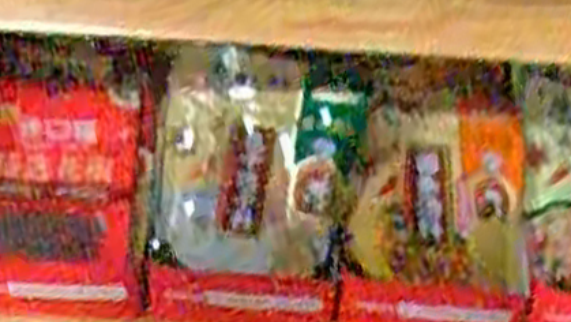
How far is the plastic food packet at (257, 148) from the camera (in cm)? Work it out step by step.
Edges: (257, 50), (257, 275)
Physical size ≈ 18.4 cm
Size in the image = 275 - 50 = 225 px
Focal length ≈ 1050 px
Depth = focal length · physical size / size in the image = 1050 · 18.4 / 225 = 85.9 cm
